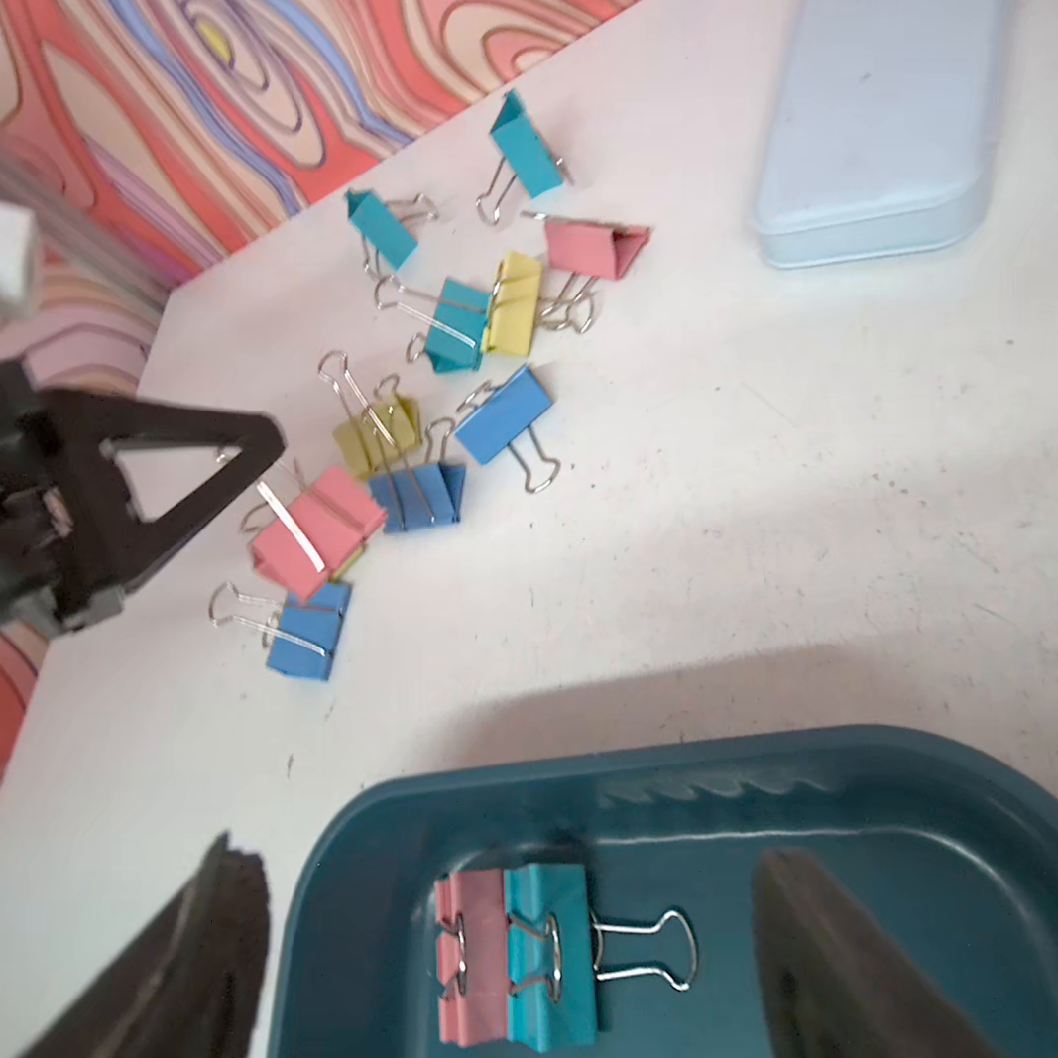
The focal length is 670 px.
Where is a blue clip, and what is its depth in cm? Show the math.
Position in the image: (505, 411)
Endpoints: (481, 463), (551, 402)
Span in the image = √((551 - 481)² + (463 - 402)²) = 93 px
Real span ≈ 5.0 cm
Depth = focal length × real span / span in the image = 670 × 5.0 / 93 = 36.0 cm
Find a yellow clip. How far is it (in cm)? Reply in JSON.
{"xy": [518, 279], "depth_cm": 38.2}
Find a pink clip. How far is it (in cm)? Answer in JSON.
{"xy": [471, 915], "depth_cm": 24.8}
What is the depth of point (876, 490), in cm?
25.6
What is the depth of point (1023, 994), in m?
0.18
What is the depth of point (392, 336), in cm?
47.6
